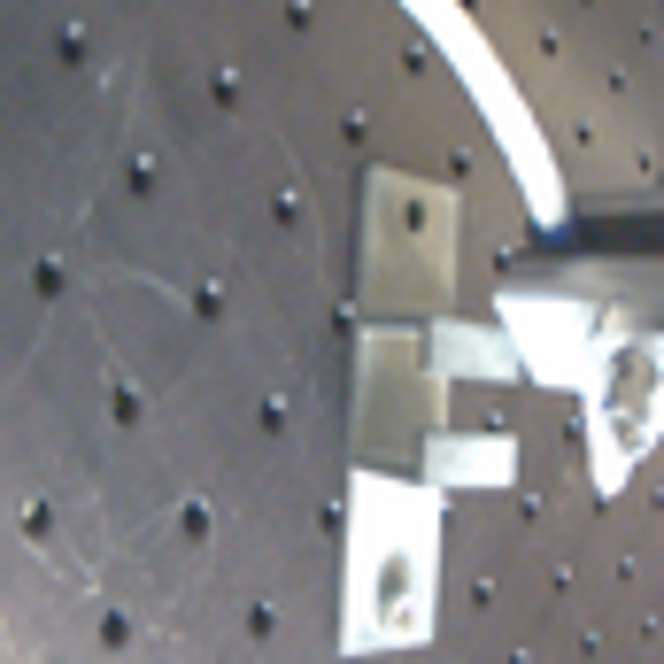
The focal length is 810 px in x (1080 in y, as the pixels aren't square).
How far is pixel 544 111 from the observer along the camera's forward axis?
0.234 metres

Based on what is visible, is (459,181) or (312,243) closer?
(312,243)

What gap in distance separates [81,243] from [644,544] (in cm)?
20.6

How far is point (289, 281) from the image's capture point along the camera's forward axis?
0.184 metres

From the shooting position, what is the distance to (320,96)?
18.8 cm

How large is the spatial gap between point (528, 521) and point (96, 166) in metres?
0.145

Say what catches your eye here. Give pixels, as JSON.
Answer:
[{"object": "fixture", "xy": [420, 413]}]

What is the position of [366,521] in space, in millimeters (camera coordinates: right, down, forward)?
(8, 34, 193)

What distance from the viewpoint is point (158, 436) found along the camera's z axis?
0.166 meters

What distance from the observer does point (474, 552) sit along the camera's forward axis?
0.218 metres

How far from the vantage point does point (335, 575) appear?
19.2cm

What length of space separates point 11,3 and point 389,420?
112mm

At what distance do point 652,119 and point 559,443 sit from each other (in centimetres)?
9.8

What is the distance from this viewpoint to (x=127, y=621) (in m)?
0.162

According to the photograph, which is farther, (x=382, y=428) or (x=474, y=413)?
(x=474, y=413)

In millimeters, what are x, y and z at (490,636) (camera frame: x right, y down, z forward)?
(45, 66, 222)

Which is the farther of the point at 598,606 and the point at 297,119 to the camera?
the point at 598,606

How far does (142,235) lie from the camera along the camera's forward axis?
0.536ft
